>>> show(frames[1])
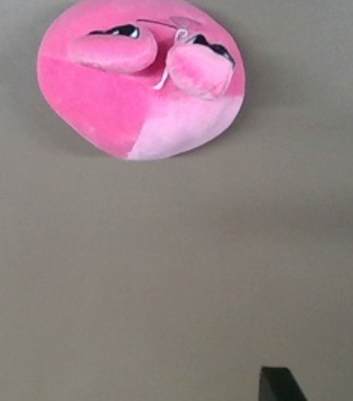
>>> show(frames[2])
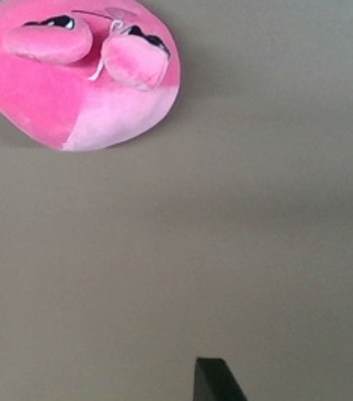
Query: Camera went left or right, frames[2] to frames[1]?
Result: Left
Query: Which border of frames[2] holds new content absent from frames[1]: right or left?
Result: Right
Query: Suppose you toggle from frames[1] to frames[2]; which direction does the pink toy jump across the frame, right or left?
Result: Left
